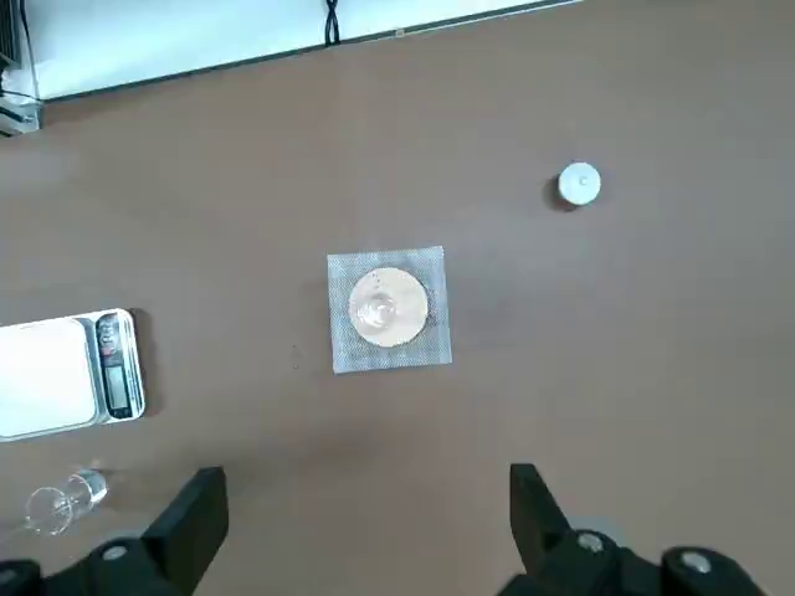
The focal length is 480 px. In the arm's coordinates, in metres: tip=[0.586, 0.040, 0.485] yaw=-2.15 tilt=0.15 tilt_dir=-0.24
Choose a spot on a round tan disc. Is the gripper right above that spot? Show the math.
Round tan disc: pixel (388, 303)
Where the gripper would land: (410, 360)
Offset right in the picture ~ -0.022 m
Offset up in the picture ~ 0.061 m
Picture right, in the arm's axes = (cos(yaw), sin(yaw)) = (cos(-2.15), sin(-2.15)) = (-0.547, -0.837)
Picture up, in the arm's axes = (-sin(yaw), cos(yaw)) = (0.837, -0.547)
Move = offset right * picture right + offset up * picture up = -0.022 * (-0.547, -0.837) + 0.061 * (0.837, -0.547) = (0.063, -0.015) m
Target = tip + move = (0.586, 0.040) + (0.063, -0.015) = (0.649, 0.025) m
Distance to move = sqrt(0.063**2 + (-0.015)**2) = 0.065 m
Lined up (within 0.02 m)? 0.065 >= 0.02, so no
